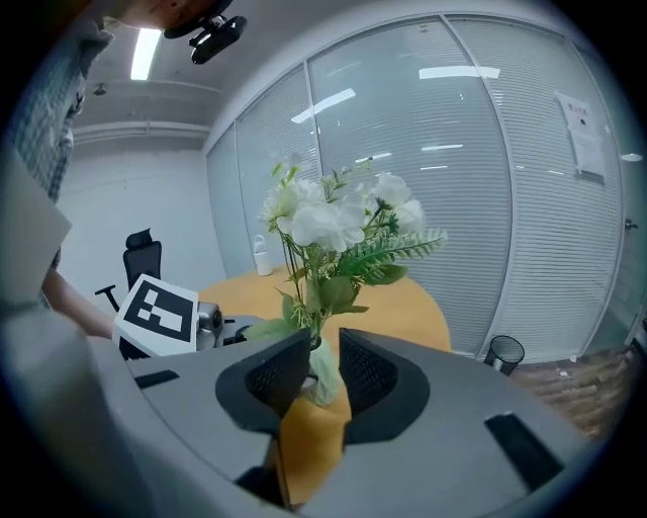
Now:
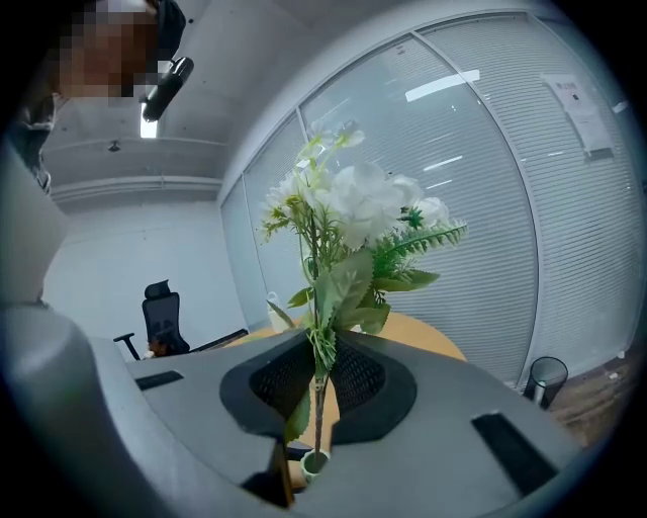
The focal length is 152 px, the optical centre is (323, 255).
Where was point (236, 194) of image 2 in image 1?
[225, 143]
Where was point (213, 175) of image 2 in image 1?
[202, 122]
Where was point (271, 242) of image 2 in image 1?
[258, 193]
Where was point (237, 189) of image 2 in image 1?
[226, 138]
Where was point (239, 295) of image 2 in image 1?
[219, 249]
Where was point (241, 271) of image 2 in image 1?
[223, 224]
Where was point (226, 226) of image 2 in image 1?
[211, 176]
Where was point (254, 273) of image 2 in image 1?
[237, 226]
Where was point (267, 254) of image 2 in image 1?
[252, 206]
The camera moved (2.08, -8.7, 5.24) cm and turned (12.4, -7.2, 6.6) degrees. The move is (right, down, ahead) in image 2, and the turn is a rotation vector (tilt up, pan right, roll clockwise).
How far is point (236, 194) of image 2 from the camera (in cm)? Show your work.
Match in image 1: (225, 143)
Lens distortion: too large to triangulate
Depth ≈ 187.6 cm
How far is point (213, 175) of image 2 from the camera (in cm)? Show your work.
Match in image 1: (202, 122)
Lens distortion: too large to triangulate
Depth ≈ 233.7 cm
